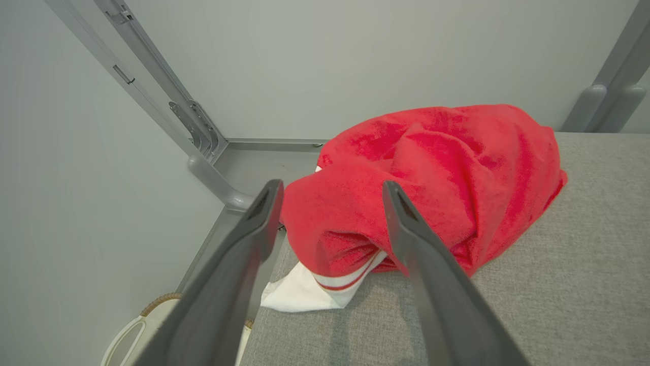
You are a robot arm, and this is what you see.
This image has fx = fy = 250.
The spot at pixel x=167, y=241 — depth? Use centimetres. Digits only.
50.7
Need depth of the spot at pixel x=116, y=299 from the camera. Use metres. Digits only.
0.417
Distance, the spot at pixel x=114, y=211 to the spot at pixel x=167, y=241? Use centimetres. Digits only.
12.6
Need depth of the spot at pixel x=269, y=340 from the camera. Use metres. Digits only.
0.205
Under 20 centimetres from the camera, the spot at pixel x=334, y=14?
no
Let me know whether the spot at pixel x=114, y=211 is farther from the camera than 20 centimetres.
yes
